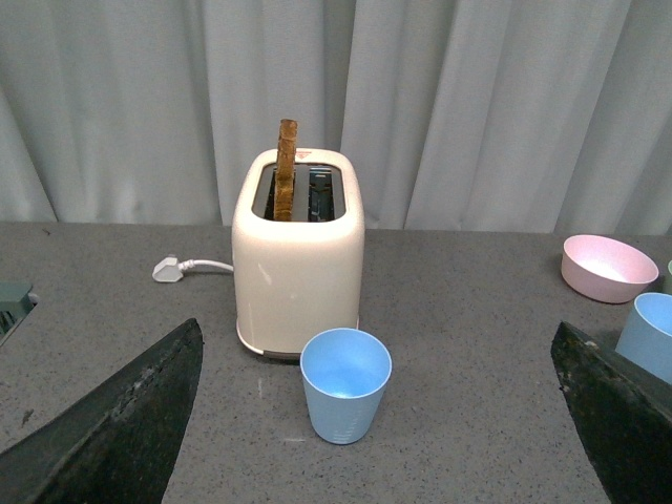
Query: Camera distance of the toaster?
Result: Its depth is about 381 mm.
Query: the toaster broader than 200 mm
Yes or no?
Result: no
